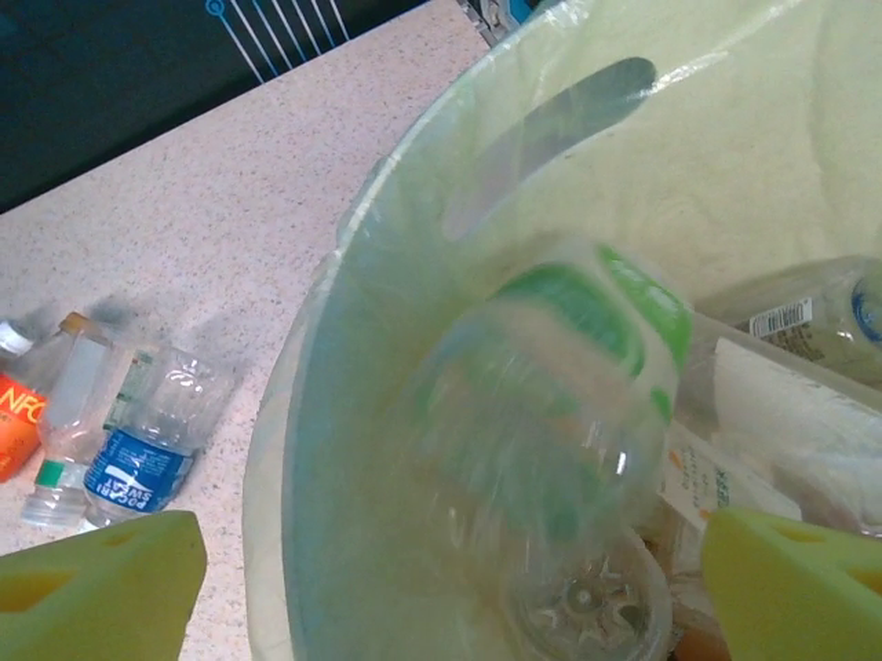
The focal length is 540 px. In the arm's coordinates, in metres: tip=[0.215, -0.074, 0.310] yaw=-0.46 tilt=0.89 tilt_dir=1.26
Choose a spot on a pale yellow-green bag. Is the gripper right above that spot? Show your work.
Pale yellow-green bag: pixel (331, 344)
Spot straight below the gripper: (534, 562)
Gap right in the image ~ -0.031 m
Gap up in the image ~ 0.045 m
Image right, in the arm's axes = (cos(yaw), sin(yaw)) = (cos(-0.46), sin(-0.46)) = (0.896, -0.444)
Image up, in the arm's axes = (-sin(yaw), cos(yaw)) = (0.444, 0.896)
Move = gap right * image right + gap up * image up = -0.031 * (0.896, -0.444) + 0.045 * (0.444, 0.896) = (-0.008, 0.054) m
Goal = tip + move = (0.215, -0.074) + (-0.008, 0.054) = (0.207, -0.020) m
Length of the move = sqrt((-0.008)**2 + 0.054**2) = 0.055 m
Lined up (within 0.02 m)? 0.055 >= 0.02, so no
